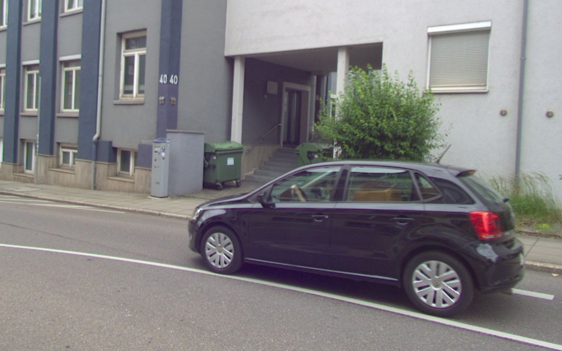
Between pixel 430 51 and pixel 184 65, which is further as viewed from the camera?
pixel 184 65

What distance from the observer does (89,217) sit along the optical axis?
10.7 metres

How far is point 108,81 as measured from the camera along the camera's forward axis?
15.5m

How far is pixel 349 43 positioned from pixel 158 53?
18.7 feet

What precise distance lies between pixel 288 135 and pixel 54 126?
9.56 m

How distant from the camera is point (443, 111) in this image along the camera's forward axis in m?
12.2

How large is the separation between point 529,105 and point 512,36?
1.54 metres

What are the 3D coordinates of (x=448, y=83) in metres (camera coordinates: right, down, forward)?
(4.07, -2.23, 12.25)

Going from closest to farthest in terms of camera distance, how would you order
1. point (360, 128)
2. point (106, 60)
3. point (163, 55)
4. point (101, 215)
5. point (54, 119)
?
point (360, 128)
point (101, 215)
point (163, 55)
point (106, 60)
point (54, 119)

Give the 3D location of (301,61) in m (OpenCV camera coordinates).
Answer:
(0.76, -4.15, 17.82)

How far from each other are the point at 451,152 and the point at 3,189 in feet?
49.5

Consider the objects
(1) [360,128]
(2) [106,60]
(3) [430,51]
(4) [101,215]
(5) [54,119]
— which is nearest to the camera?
(1) [360,128]

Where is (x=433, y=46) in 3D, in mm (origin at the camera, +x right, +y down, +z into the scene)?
(3780, -3174, 12365)

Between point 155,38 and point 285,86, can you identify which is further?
point 285,86

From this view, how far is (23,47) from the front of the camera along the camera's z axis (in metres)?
18.5

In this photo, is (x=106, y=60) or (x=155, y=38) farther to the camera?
(x=106, y=60)

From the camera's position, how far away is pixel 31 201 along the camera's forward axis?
13.9 m

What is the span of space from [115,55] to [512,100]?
11669 millimetres

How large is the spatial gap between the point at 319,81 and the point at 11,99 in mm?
13436

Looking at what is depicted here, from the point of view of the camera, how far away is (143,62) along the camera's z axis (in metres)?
17.3

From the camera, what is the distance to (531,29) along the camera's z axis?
36.4 feet

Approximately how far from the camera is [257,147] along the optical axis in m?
17.8

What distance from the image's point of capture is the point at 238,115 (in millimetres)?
15968
